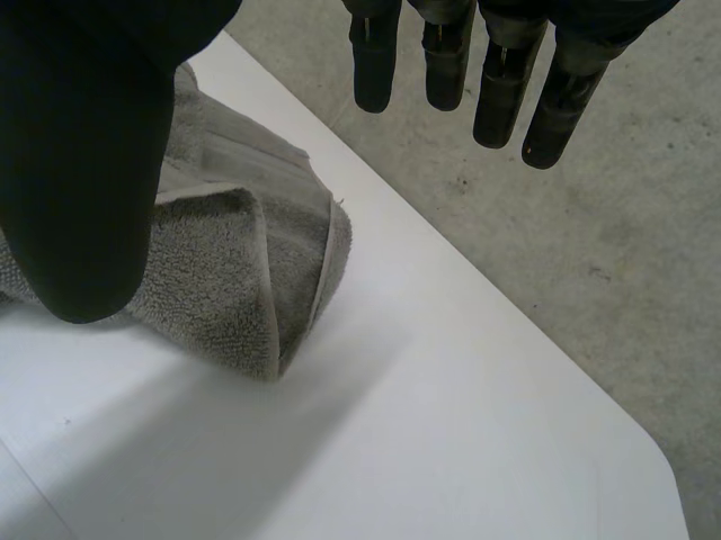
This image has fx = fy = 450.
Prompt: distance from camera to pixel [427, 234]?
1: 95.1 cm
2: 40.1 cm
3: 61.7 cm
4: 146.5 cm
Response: 3

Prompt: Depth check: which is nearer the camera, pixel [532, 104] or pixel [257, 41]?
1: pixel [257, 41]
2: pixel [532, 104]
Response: 2

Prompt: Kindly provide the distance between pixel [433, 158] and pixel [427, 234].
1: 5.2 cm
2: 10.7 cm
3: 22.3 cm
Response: 2

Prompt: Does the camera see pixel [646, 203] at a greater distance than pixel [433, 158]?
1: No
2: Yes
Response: 1

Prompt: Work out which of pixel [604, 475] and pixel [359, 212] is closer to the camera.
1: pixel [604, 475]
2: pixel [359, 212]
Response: 1

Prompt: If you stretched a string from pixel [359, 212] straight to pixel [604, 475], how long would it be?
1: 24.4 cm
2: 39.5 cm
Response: 2

